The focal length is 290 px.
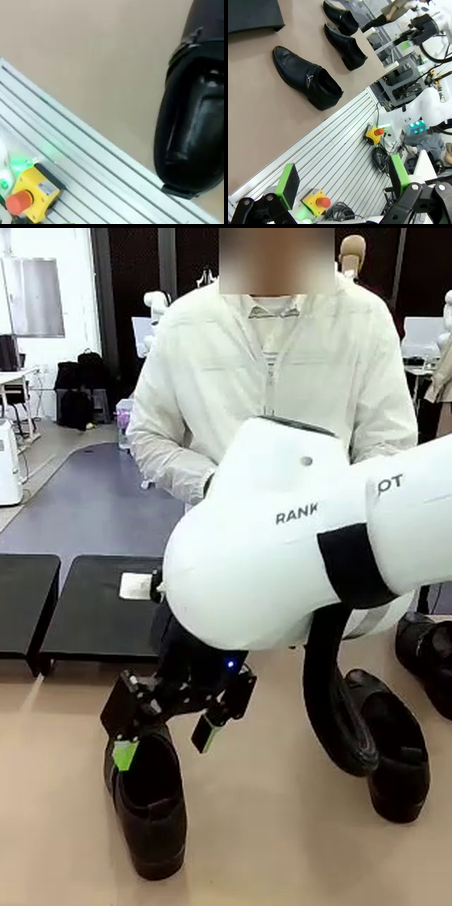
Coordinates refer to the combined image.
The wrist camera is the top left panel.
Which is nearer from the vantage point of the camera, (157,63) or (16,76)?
(157,63)

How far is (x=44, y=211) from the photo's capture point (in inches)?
20.44

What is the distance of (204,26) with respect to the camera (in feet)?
0.678

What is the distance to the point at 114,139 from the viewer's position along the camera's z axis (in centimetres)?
32.9

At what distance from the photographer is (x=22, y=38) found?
37.2cm

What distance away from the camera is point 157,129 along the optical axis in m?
0.213

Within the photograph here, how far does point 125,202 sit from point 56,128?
0.606 ft

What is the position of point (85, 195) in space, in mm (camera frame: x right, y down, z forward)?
(-52, 153, 527)

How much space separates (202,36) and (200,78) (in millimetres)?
32

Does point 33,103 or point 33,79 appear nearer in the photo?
point 33,79

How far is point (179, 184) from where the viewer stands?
0.200m

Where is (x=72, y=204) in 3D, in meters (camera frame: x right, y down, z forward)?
(-0.079, 0.178, 0.543)

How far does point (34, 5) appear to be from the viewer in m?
0.359

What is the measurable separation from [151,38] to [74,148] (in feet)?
0.947

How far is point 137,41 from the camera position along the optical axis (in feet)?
0.998

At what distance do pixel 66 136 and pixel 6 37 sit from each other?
0.218 metres

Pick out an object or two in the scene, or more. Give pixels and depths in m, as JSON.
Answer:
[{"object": "yellow stop-button box", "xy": [28, 191], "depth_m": 0.503}, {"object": "ribbed metal rail", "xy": [105, 212], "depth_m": 0.513}]

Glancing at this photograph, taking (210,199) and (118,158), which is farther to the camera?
(118,158)
